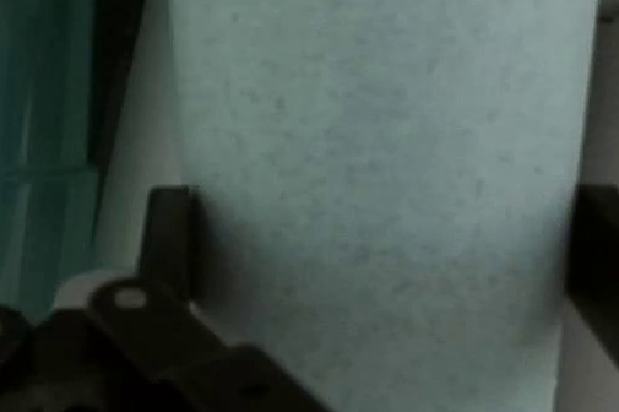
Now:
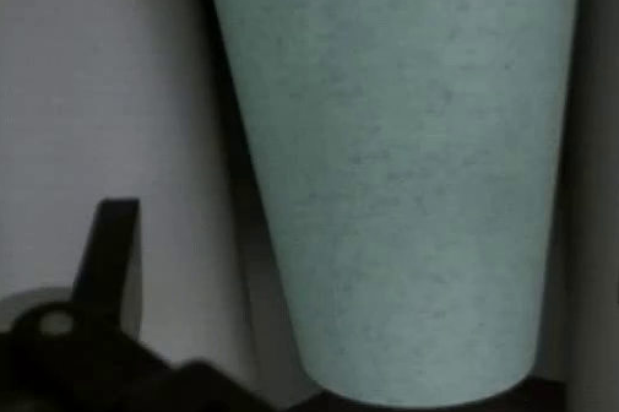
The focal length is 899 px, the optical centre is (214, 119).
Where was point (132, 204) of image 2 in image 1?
on the gripper
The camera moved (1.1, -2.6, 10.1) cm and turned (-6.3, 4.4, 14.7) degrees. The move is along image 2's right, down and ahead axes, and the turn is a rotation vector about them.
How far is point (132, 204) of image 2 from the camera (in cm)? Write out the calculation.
In image 1: it moves with the camera, so can't triangulate
Estimated depth ≈ 15.3 cm
